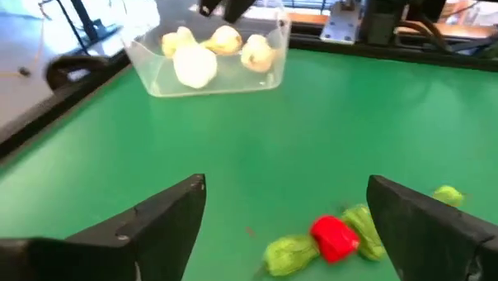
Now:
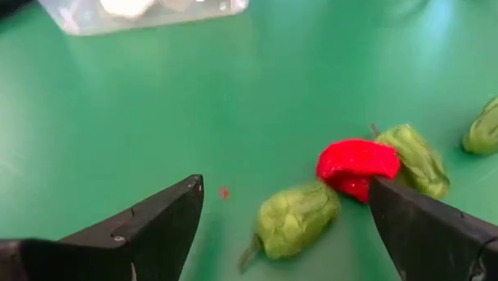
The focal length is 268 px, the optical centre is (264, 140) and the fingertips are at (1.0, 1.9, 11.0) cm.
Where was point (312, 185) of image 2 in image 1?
[303, 235]
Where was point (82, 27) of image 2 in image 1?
[161, 90]
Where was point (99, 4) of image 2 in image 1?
[175, 75]
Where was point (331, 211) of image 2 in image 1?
[313, 255]
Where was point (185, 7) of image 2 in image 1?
[235, 81]
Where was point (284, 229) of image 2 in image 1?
[281, 259]
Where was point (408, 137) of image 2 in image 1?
[364, 214]
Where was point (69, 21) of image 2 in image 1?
[153, 84]
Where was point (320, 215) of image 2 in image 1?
[305, 256]
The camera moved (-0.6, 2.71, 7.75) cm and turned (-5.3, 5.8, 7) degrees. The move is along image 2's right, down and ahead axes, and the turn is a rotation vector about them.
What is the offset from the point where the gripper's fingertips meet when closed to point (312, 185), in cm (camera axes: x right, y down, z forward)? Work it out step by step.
Same point in image 1: (303, 235)
Lens distortion: small
Without the rotation = (303, 235) rotated by (5.3, -5.8, -7) degrees = (284, 203)
Shift in x = 284 - 312 = -28 px
Pixels from centre = 284 - 264 = 20 px
Depth = (focal length * move right - pixels from centre * move ahead) / shift = (268 * (-0.6) - 20 * 7.75) / (-28) = (-160.8 - 155) / (-28) = -315.8 / (-28) = 11.3 cm
Right of the camera = (x - centre x) * depth / focal length = (312 - 264) * 11.3 / 268 = 2.0 cm
Down from the camera = (y - centre y) * depth / focal length = (185 - 140) * 11.3 / 268 = 1.9 cm
From the fingertips = (right, down, depth) - fingertips = (2.0, 1.9, 11.3) - (1.0, 1.9, 11.0) = (1.0, 0.0, 0.3) cm
Would the fingertips close on that exact spot? yes
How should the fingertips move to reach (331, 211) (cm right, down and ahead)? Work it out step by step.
Same point in image 1: (313, 255)
Lens distortion: small
Without the rotation = (313, 255) rotated by (5.3, -5.8, -7) degrees = (296, 220)
Shift in x = 296 - 331 = -35 px
Pixels from centre = 296 - 264 = 32 px
Depth = (focal length * move right - pixels from centre * move ahead) / shift = (268 * (-0.6) - 32 * 7.75) / (-35) = (-160.8 - 248) / (-35) = -408.8 / (-35) = 11.7 cm
Right of the camera = (x - centre x) * depth / focal length = (331 - 264) * 11.7 / 268 = 2.9 cm
Down from the camera = (y - centre y) * depth / focal length = (211 - 140) * 11.7 / 268 = 3.1 cm
From the fingertips = (right, down, depth) - fingertips = (2.9, 3.1, 11.7) - (1.0, 1.9, 11.0) = (1.9, 1.2, 0.7) cm
Would the fingertips close on that exact spot? maybe
